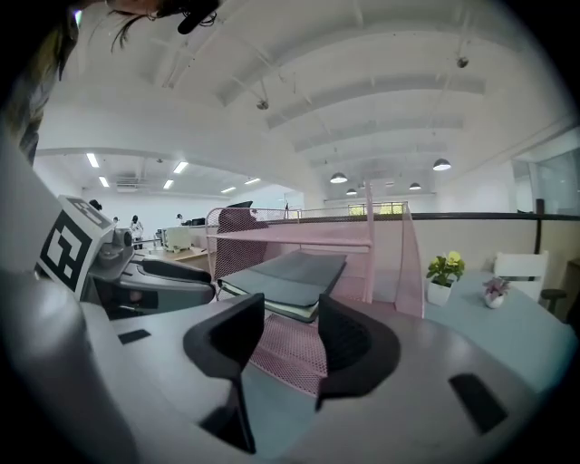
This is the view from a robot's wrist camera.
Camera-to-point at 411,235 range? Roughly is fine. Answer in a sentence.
The camera is separated from the point at 411,235 by 0.2 m.
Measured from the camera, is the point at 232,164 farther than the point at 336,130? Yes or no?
No
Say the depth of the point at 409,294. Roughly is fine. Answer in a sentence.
From the look of it, the point at 409,294 is 0.2 m from the camera.
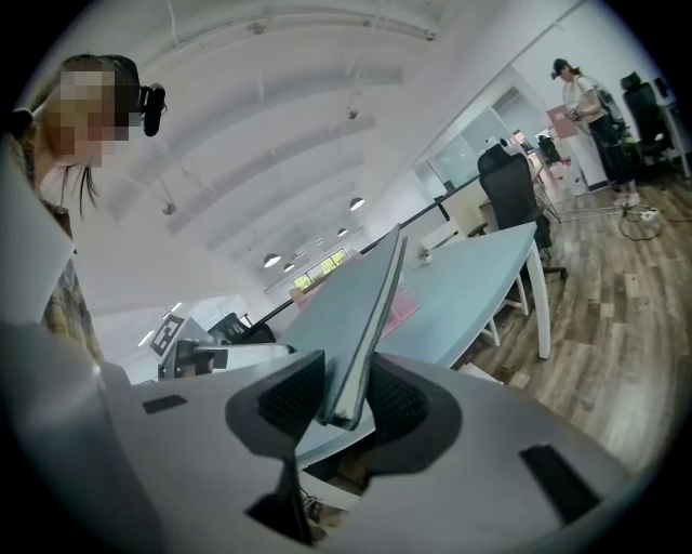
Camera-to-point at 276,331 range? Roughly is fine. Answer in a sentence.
The camera is separated from the point at 276,331 by 1.0 m.
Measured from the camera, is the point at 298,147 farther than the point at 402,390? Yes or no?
Yes
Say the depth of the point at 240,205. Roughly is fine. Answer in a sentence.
From the look of it, the point at 240,205 is 3.4 m from the camera.
